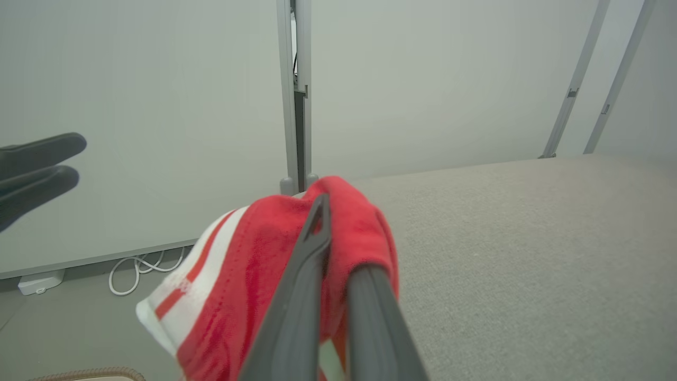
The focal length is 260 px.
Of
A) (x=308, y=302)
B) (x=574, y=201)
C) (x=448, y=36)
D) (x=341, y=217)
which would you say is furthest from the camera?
(x=448, y=36)

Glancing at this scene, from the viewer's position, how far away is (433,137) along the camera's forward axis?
2.906 feet

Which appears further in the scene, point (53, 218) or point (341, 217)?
point (53, 218)

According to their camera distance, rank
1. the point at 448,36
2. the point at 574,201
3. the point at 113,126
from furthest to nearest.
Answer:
the point at 448,36 → the point at 113,126 → the point at 574,201

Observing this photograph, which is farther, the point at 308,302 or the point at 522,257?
the point at 522,257

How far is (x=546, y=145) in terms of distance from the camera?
1.11 m

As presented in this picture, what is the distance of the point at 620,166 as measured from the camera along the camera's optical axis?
576 millimetres

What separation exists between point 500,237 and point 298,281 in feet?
1.15

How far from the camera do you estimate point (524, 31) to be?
806 millimetres

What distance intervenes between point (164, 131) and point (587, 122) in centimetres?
147.1

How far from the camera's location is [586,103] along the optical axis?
98.0cm

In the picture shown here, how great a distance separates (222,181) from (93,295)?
1.509 ft

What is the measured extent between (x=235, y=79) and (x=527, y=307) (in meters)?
0.68

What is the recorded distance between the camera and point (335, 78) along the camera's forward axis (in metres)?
0.69

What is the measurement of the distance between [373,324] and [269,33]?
0.69m

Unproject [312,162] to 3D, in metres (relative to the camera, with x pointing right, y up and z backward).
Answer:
(-0.074, 0.080, -0.782)

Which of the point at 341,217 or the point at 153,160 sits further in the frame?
the point at 153,160

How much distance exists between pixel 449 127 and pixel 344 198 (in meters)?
0.91

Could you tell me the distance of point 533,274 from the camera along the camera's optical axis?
276 mm

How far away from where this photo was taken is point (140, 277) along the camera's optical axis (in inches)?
28.56

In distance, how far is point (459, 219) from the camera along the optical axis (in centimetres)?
36.8

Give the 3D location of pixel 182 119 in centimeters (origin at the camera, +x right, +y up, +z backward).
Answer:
(-36.9, 16.4, -61.2)

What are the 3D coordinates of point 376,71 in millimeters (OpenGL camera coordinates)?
(111, 326, -715)
